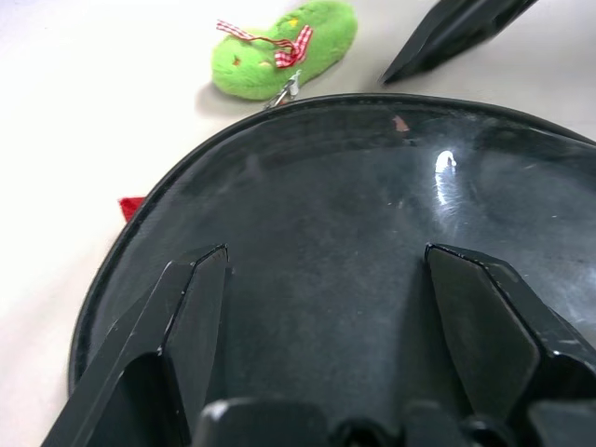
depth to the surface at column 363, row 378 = 9.2 cm
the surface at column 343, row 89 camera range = 18.8 cm
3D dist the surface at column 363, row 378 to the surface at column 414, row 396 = 1.3 cm
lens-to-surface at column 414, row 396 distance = 8.8 cm
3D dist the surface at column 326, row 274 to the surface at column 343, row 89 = 11.7 cm
